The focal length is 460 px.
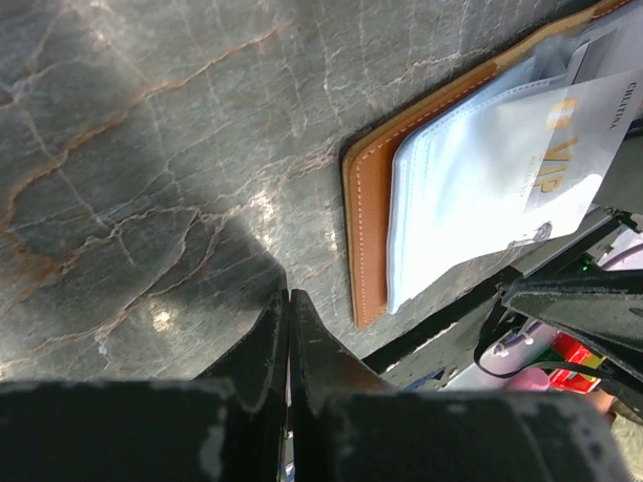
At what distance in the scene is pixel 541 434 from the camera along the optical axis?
0.032m

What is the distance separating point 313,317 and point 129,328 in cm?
4.7

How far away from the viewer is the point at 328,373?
0.267ft

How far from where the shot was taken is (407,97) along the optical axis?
0.420 feet

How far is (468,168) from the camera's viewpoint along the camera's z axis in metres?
0.155

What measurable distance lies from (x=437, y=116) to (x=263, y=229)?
6.0cm

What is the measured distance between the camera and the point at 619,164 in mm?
181

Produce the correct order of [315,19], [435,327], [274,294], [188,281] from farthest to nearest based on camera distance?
[435,327]
[274,294]
[188,281]
[315,19]

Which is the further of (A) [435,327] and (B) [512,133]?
(A) [435,327]

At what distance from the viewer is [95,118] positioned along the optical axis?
76 mm

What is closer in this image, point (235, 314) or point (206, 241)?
point (206, 241)

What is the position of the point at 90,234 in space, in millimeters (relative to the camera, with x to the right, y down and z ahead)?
(-47, -1, 89)

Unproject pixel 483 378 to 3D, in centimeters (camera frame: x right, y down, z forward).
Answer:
(16.0, 13.7, 46.0)

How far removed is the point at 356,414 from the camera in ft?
0.105

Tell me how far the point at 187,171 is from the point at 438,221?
0.330 ft

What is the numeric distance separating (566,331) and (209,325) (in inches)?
4.76

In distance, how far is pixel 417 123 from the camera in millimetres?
132

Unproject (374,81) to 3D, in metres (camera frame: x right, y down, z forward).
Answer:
(0.013, -0.040, 0.116)

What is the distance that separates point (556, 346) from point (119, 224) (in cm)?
51.9

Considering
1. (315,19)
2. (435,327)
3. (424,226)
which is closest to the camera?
(315,19)

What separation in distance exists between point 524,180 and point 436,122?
0.197 feet

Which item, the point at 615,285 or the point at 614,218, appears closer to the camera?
the point at 615,285

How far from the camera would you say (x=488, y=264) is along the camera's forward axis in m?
0.273
